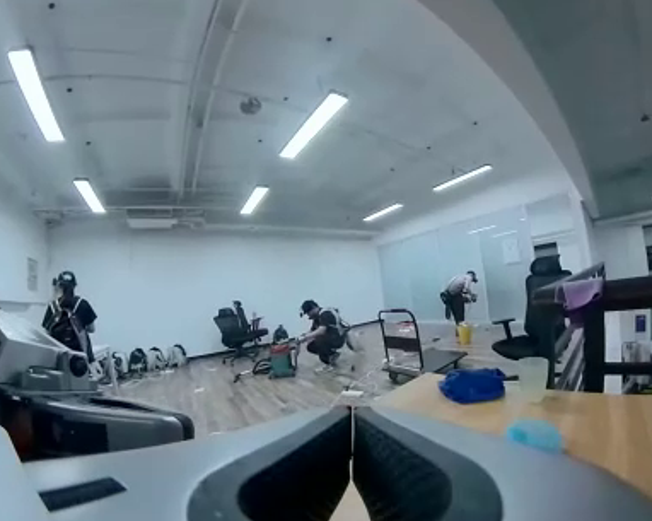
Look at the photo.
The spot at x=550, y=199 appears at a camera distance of three hundred seventy centimetres.
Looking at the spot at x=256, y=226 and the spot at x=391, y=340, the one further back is the spot at x=256, y=226.
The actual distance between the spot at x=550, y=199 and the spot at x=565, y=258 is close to one hundred fourteen centimetres.
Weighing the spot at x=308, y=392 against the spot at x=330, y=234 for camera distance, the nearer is the spot at x=308, y=392.
